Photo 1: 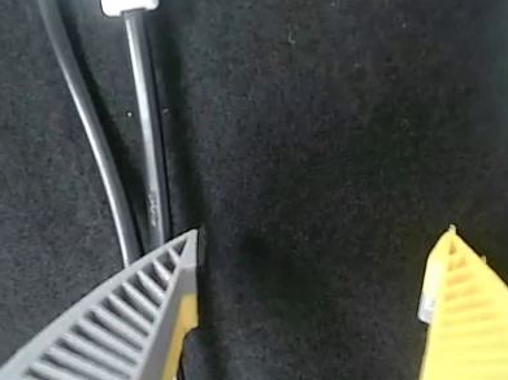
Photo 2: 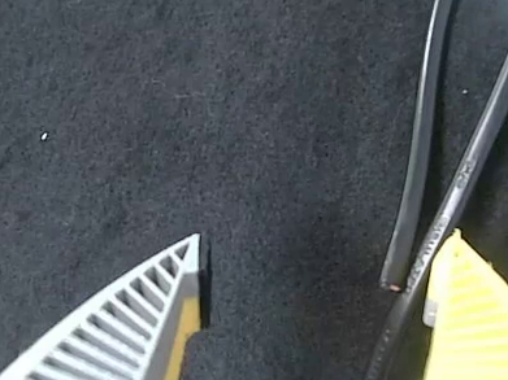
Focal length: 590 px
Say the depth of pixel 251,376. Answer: ~5.6 in
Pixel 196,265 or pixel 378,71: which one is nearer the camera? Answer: pixel 196,265
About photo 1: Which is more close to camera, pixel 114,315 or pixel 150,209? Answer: pixel 114,315
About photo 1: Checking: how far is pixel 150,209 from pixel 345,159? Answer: ~1.8 in
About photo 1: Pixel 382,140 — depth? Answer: ~4.7 in
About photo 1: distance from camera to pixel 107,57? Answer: ~5.1 in
